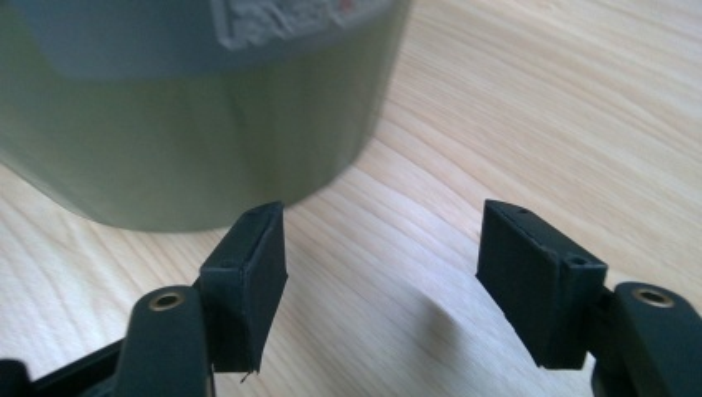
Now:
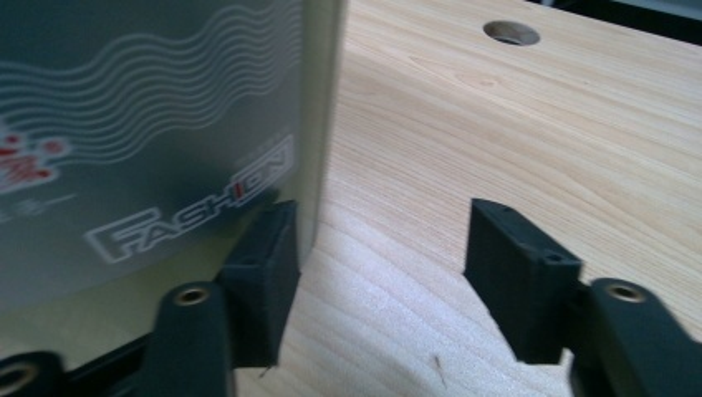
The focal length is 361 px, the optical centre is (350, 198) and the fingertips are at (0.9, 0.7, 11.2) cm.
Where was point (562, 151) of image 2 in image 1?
[618, 73]
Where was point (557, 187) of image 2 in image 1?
[610, 105]
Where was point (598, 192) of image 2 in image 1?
[654, 112]
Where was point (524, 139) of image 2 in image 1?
[577, 58]
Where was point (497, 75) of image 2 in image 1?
[556, 1]
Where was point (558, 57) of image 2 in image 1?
out of view
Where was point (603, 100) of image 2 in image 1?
[669, 29]
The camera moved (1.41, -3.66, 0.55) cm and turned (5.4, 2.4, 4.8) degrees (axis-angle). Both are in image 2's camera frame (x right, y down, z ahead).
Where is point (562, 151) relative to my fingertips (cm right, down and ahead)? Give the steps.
In image 1: (618, 73)
Lens distortion: small
Corrected for the turn = (618, 73) rotated by (-5.4, -2.4, -4.8) degrees = (579, 93)
Shift in y = 93 - 151 = -58 px
Pixels from centre = 93 - 198 = -105 px
Depth = (focal length · move down - pixels from centre · move ahead) / shift = (361 · (-3.66) - (-105) · 0.55) / (-58) = (-1321.26 - (-57.75)) / (-58) = -1263.51 / (-58) = 21.8 cm
Right of the camera = (x - centre x) · depth / focal length = (562 - 350) · 21.8 / 361 = 12.8 cm
Down from the camera = (y - centre y) · depth / focal length = (151 - 198) · 21.8 / 361 = -2.8 cm
Offset = (right, down, depth) - fingertips = (12.8, -2.8, 21.8) - (0.9, 0.7, 11.2) = (11.9, -3.5, 10.6) cm
Between the fingers? no
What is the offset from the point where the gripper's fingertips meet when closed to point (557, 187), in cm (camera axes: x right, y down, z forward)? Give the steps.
In image 1: (610, 105)
Lens distortion: small
Corrected for the turn = (610, 105) rotated by (-5.4, -2.4, -4.8) degrees = (576, 123)
Shift in y = 123 - 187 = -64 px
Pixels from centre = 123 - 198 = -75 px
Depth = (focal length · move down - pixels from centre · move ahead) / shift = (361 · (-3.66) - (-75) · 0.55) / (-64) = (-1321.26 - (-41.25)) / (-64) = -1280.01 / (-64) = 20.0 cm
Right of the camera = (x - centre x) · depth / focal length = (557 - 350) · 20.0 / 361 = 11.5 cm
Down from the camera = (y - centre y) · depth / focal length = (187 - 198) · 20.0 / 361 = -0.6 cm
Offset = (right, down, depth) - fingertips = (11.5, -0.6, 20.0) - (0.9, 0.7, 11.2) = (10.6, -1.3, 8.8) cm
Between the fingers? no
